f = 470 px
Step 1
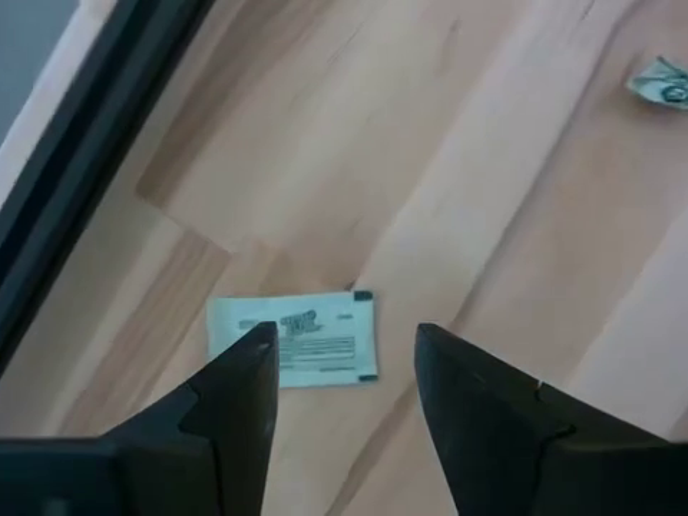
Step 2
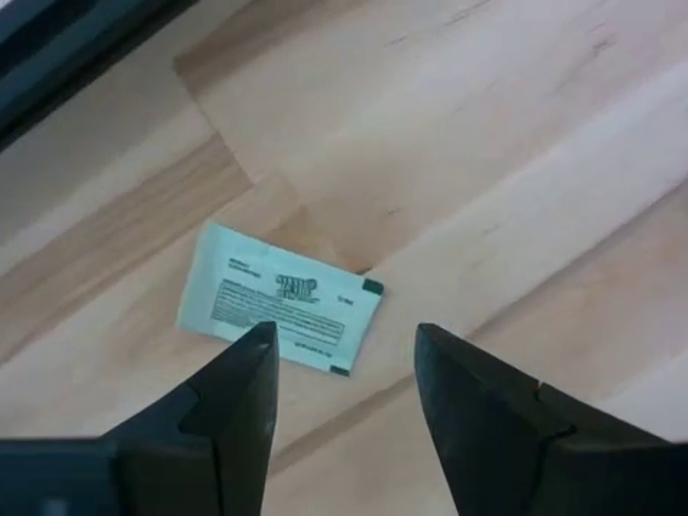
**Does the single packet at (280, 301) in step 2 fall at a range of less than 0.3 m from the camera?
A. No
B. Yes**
B

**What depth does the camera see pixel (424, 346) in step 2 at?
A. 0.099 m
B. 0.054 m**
A

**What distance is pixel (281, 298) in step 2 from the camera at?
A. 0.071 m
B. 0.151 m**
B

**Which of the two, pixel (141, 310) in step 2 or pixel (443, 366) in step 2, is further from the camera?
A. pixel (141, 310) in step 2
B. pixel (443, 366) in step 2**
A

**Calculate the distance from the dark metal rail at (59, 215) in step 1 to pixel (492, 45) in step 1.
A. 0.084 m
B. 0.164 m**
B

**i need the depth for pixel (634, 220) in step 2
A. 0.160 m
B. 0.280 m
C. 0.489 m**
A

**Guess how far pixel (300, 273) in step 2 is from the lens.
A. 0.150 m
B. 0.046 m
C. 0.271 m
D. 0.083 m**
A

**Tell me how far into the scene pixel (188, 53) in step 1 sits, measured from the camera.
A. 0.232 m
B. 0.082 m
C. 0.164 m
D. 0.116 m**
C

